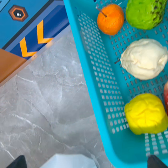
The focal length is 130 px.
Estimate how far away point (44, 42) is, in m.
0.46
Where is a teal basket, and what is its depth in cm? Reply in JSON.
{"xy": [126, 162], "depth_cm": 17.2}
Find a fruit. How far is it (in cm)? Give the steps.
Pixel: (144, 58)
Endpoints: (128, 46), (162, 70)
Size in pixels = sqrt((162 - 128)**2 + (70 - 46)**2) = 42 px
Actual size ~ 7.0 cm
Depth = focal length * actual size / size in pixels = 130 * 7.0 / 42 = 21.7 cm
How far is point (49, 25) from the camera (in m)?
0.41
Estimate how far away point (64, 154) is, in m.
0.34
